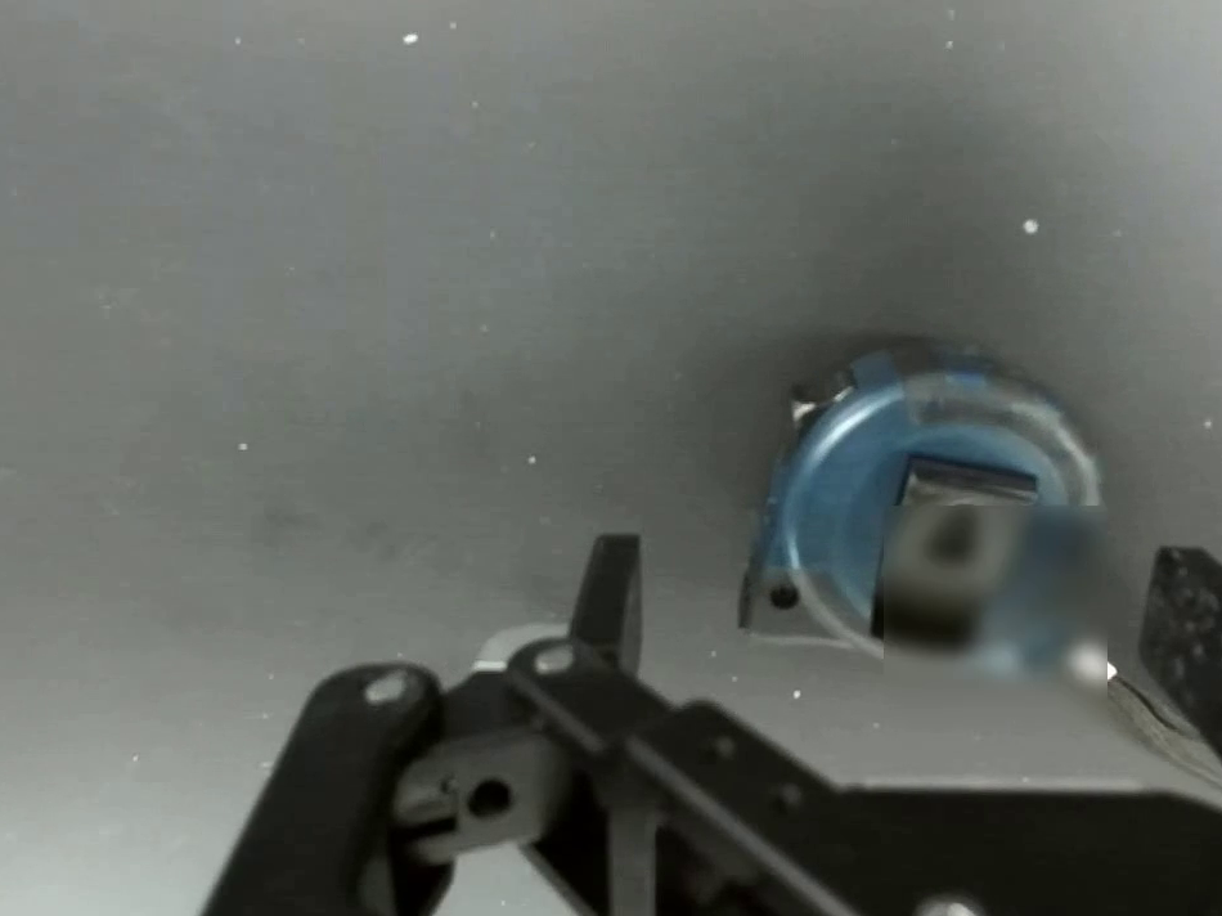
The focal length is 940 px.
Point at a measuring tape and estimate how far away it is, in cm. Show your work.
Position in the image: (839, 516)
Endpoints: (920, 653), (970, 349)
Size in the image = √((970 - 920)² + (653 - 349)²) = 308 px
Real size ≈ 5.9 cm
Distance = focal length · real size / size in the image = 940 · 5.9 / 308 = 18.0 cm
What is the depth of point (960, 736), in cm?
22.0
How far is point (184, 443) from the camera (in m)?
0.210
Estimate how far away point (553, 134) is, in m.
0.179
